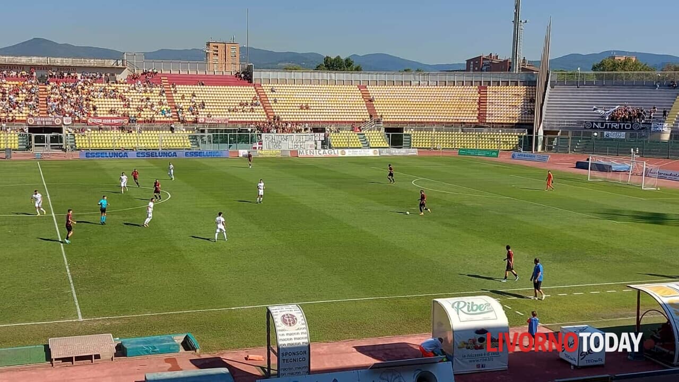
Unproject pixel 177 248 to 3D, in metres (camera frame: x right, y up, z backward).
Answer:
(-7.01, -2.47, -28.34)

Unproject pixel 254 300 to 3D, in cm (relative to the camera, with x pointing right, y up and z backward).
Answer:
(-280, -363, -2170)

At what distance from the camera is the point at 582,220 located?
36469 millimetres

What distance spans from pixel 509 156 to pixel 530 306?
5964cm

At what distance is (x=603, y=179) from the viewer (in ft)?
188

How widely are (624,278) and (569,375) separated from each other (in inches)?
406

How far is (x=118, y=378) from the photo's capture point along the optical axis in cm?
1576

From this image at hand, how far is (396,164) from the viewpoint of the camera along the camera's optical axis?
217 feet

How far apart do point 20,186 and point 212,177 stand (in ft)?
45.9

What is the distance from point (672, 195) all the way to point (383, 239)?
28.6 meters

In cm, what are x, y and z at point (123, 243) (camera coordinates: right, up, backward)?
(-953, -233, -2891)

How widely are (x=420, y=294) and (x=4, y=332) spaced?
13.0 meters

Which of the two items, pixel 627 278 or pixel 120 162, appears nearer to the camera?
pixel 627 278

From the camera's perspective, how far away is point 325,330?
19.3m

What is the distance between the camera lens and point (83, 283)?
2314 cm

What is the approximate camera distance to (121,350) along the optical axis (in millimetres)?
17422

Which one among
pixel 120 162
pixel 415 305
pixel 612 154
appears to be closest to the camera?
pixel 415 305

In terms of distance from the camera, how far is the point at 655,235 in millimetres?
33188

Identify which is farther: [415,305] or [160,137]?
[160,137]

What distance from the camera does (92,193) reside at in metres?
43.0

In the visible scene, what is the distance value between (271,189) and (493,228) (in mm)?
17598

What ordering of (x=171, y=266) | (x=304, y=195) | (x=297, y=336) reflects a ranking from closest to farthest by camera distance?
1. (x=297, y=336)
2. (x=171, y=266)
3. (x=304, y=195)

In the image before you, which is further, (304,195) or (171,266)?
(304,195)
